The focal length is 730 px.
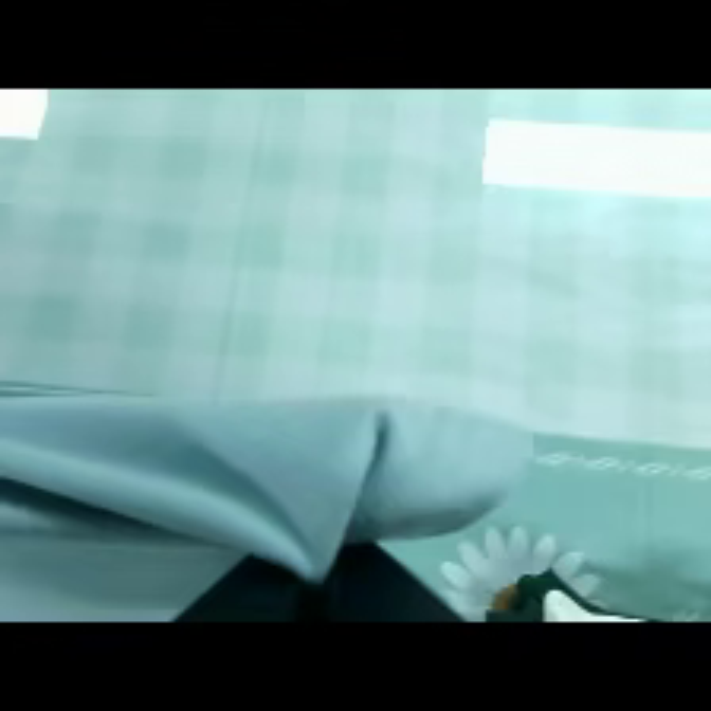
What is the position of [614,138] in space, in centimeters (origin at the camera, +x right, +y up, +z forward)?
(25.2, 21.2, 60.2)

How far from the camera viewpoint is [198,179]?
2.028 feet

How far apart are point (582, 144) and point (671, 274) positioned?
0.13 metres

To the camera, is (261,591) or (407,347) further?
(407,347)

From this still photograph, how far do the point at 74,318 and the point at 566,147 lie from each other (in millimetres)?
427

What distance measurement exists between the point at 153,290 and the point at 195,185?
3.91 inches

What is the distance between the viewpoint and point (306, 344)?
57.5 cm

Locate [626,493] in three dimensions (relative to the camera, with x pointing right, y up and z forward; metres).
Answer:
(0.222, -0.069, 0.510)

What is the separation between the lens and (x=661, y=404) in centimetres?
54.0

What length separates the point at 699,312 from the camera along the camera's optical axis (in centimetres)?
55.9

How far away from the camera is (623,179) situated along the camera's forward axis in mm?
592

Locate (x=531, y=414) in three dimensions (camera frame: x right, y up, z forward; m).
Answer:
(0.167, -0.014, 0.545)

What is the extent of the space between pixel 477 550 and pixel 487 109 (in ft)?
1.22

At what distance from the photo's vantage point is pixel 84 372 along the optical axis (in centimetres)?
57.5

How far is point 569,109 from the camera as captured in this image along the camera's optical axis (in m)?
0.61

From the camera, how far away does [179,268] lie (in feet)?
1.97

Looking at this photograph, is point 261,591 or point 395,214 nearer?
point 261,591

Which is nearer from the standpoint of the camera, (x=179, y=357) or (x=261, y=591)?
(x=261, y=591)

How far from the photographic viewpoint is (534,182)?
1.962 ft

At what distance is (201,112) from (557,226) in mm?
318

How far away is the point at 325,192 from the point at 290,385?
17.2cm
